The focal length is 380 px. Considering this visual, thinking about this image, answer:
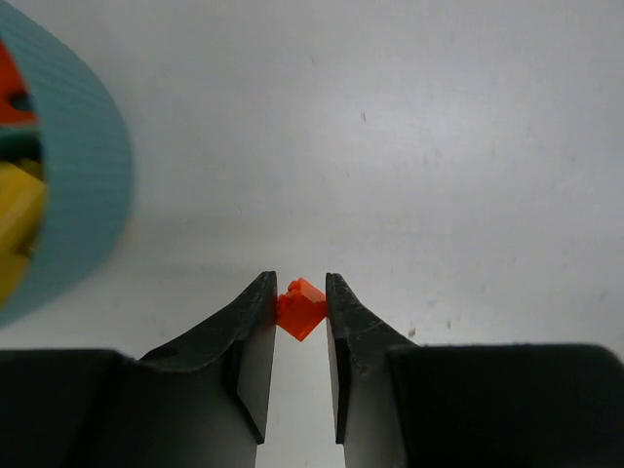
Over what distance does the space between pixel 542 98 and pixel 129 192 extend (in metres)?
0.240

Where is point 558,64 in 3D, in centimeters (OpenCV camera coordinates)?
(14.1, -10.1, 21.9)

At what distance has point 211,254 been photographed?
0.724 feet

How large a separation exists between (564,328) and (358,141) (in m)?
0.180

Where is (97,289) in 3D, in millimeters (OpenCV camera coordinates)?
(-126, 29, 219)

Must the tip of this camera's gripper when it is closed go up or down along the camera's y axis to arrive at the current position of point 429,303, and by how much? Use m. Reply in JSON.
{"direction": "down", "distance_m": 0.023}

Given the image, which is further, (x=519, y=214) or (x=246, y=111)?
(x=519, y=214)

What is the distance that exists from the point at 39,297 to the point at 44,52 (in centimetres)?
9.2

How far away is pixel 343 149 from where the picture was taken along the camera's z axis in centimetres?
21.7

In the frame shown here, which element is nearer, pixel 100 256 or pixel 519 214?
pixel 100 256

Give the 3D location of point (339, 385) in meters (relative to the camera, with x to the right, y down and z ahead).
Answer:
(0.005, 0.030, 0.079)

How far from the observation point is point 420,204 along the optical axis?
225 mm

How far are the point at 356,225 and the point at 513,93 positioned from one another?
11.9 cm

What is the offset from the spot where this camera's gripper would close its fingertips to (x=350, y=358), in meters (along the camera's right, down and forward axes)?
(0.012, 0.006, -0.080)

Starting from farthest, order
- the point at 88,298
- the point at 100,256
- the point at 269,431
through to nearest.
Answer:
1. the point at 269,431
2. the point at 88,298
3. the point at 100,256

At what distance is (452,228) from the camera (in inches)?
9.02

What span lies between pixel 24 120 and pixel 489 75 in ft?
0.785

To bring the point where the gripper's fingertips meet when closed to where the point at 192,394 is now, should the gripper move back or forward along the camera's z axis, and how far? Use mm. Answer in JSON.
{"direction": "back", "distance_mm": 98}

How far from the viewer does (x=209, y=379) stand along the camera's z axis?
0.194 feet

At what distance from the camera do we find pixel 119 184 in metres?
0.185

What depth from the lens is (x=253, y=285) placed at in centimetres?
12.8

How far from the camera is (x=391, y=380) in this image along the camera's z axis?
42mm

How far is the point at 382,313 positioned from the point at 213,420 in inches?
7.21

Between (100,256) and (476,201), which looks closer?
(100,256)

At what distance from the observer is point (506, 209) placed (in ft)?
0.754

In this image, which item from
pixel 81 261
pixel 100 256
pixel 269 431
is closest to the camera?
pixel 81 261

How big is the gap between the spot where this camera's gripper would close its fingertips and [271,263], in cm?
7.7
